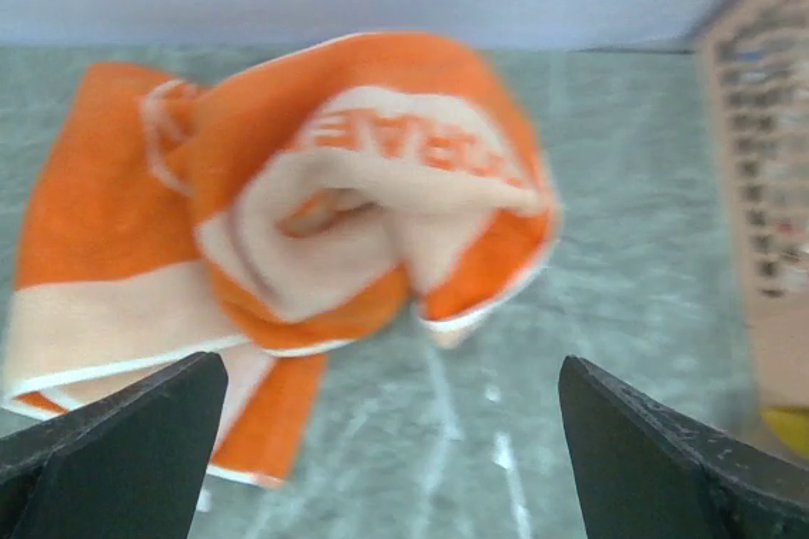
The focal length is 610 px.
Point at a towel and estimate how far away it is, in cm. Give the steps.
Pixel: (280, 202)
Edges: (44, 166), (492, 307)
Size in pixels = √((492 − 44)² + (307 − 166)²) = 470 px
Actual size ≈ 24.4 cm
Depth = focal length × actual size ÷ size in pixels = 610 × 24.4 ÷ 470 = 31.7 cm
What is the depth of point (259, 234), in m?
0.29
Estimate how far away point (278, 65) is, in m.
0.31
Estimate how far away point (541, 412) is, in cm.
38.9
